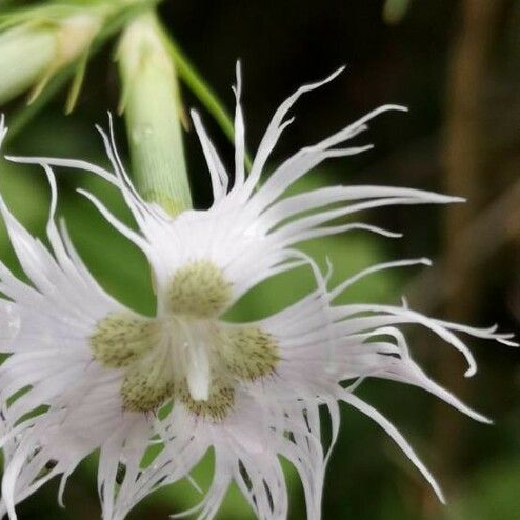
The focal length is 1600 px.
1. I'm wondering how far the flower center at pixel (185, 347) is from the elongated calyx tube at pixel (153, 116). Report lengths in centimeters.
2 cm
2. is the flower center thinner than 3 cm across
Yes
